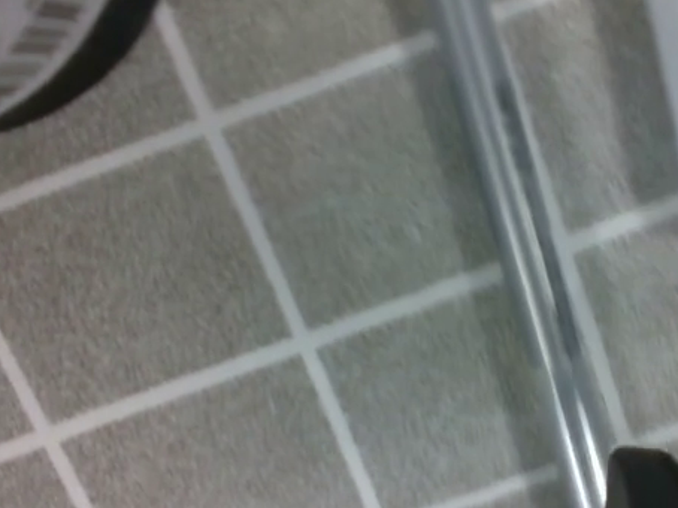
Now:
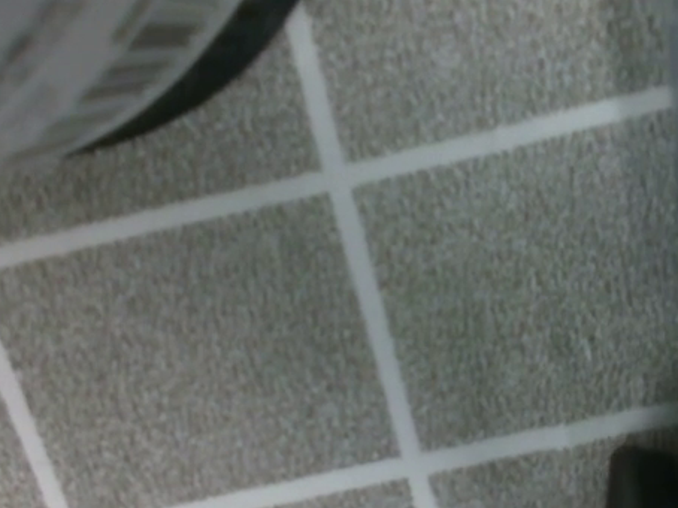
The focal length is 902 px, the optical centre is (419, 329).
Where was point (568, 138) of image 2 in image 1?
[372, 74]
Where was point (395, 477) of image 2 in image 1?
[290, 353]
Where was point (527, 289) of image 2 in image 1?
[364, 192]
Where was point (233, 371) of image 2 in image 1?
[155, 284]
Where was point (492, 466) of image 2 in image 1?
[362, 336]
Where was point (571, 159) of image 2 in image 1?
[377, 90]
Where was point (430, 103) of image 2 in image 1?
[269, 61]
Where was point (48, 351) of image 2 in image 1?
[12, 285]
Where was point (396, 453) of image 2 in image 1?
[288, 334]
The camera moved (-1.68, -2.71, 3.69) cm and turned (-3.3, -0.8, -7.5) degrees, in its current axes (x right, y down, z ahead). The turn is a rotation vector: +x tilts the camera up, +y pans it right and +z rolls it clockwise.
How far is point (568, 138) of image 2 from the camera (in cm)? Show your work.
Same point in image 1: (372, 74)
Lens distortion: small
Corrected for the turn = (372, 74) rotated by (3.3, 0.8, 7.5) degrees = (422, 14)
Parallax in x = 422 - 568 = -146 px
Pixels from centre = 422 - 419 = 3 px
Depth = (focal length * move right - pixels from centre * move ahead) / parallax = (902 * (-1.68) - 3 * 3.69) / (-146) = (-1515.36 - 11.07) / (-146) = -1526.43 / (-146) = 10.5 cm
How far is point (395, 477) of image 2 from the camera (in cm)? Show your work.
Same point in image 1: (290, 353)
Lens distortion: small
Corrected for the turn = (290, 353) rotated by (3.3, 0.8, 7.5) degrees = (304, 285)
Parallax in y = 285 - 477 = -192 px
Pixels from centre = 285 - 329 = -44 px
Depth = (focal length * move down - pixels from centre * move ahead) / parallax = (902 * (-2.71) - (-44) * 3.69) / (-192) = (-2444.42 - (-162.36)) / (-192) = -2282.06 / (-192) = 11.9 cm
